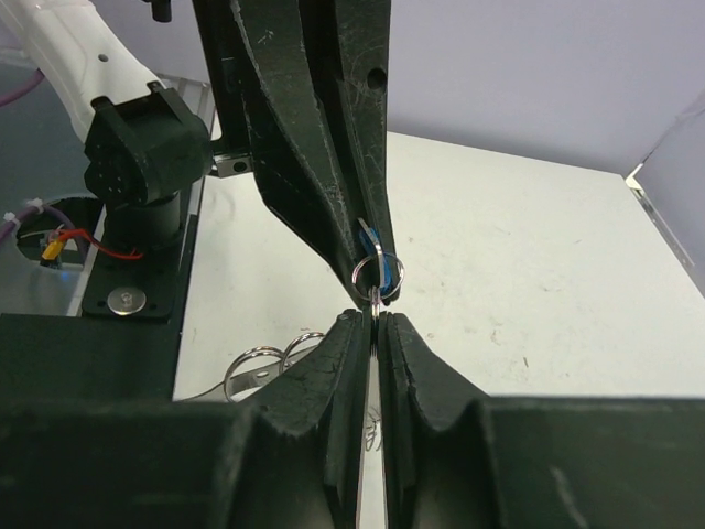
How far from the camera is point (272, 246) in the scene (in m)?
0.520

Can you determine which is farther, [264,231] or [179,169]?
[264,231]

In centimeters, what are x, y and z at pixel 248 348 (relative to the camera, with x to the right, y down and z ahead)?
(-9.2, 7.5, 43.2)

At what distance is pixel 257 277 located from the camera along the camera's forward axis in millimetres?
487

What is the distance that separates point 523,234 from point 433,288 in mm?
197

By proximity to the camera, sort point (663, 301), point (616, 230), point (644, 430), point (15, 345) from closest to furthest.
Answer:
point (644, 430)
point (15, 345)
point (663, 301)
point (616, 230)

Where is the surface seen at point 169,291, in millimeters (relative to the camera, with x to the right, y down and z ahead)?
(-165, 24, 442)

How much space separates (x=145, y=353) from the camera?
0.404m

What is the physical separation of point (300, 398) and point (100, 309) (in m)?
0.390

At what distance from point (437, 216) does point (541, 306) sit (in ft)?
0.571

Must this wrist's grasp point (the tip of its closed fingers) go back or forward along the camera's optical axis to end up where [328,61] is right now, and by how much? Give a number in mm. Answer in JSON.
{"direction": "forward", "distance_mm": 23}

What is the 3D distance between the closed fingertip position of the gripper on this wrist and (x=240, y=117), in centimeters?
11.2

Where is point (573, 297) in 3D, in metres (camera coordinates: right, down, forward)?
(0.283, 0.042, 0.594)

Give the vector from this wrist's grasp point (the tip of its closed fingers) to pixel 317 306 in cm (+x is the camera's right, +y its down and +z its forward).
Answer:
(-4.0, 2.4, 33.2)

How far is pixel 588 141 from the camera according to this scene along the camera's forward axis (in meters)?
0.801

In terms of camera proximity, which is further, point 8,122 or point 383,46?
point 8,122

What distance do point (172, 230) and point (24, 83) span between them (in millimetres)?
313

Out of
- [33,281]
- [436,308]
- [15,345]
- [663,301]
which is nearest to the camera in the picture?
[15,345]

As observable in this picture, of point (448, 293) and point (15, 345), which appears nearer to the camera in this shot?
point (15, 345)

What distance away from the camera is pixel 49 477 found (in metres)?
0.033

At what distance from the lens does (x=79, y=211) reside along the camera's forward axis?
0.482m

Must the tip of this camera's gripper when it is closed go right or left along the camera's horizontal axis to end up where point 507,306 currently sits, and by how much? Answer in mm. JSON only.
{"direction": "right", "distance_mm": 175}

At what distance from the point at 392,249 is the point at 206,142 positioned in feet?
0.906

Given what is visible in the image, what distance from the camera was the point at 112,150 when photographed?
36.4 centimetres

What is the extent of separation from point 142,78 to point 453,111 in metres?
0.483

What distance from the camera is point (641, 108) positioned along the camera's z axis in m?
0.757

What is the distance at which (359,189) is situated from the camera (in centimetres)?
17.3
